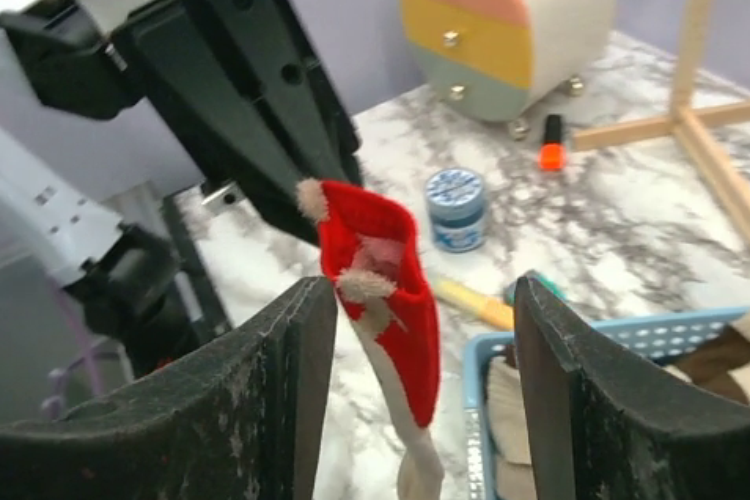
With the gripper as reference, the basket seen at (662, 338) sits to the right.
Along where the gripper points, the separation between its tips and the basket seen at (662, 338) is 0.165 metres.
